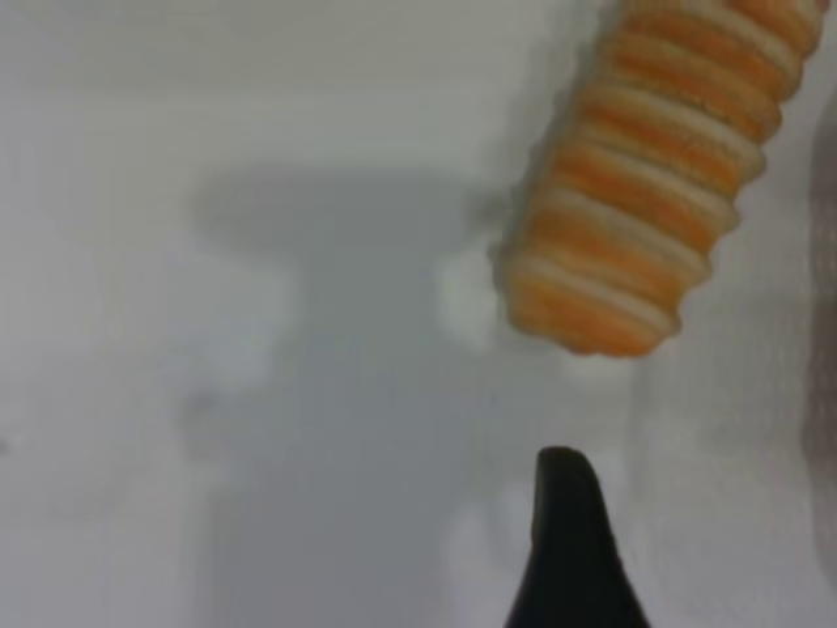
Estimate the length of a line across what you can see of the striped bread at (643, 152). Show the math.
True size ≈ 4.9 cm
Edge pixels: (571, 119), (735, 195)
Apparent size = √((735 - 571)² + (195 - 119)²) = 181 px
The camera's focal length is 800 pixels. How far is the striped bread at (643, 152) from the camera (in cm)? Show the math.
Depth = focal length · true size / apparent size = 800 · 4.9 / 181 = 21.7 cm
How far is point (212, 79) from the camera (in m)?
0.248
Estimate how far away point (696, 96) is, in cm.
21.2
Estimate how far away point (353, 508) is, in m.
0.250
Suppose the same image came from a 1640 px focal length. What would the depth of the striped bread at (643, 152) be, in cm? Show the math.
Depth = focal length · true size / apparent size = 1640 · 4.9 / 181 = 44.4 cm
